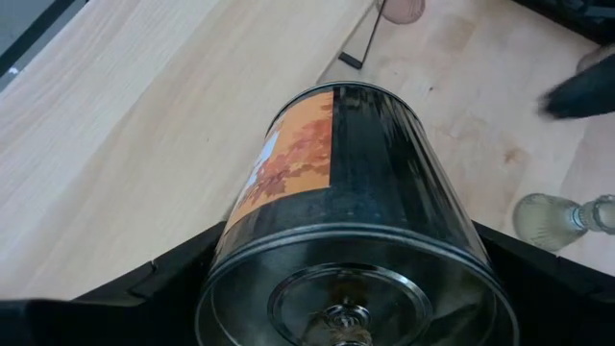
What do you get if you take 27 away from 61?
34
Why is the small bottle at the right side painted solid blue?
It isn't blue; the small bottle at the right is clear.
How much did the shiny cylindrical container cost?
Can't tell from the photo.
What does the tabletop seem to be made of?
The tabletop appears to be made of light-coloured wood.
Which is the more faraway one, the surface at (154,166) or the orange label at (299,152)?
The surface at (154,166)
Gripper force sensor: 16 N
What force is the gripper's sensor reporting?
The gripper's force sensor is reporting 16 N.
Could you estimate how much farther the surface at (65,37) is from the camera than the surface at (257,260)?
Roughly 18.1cm
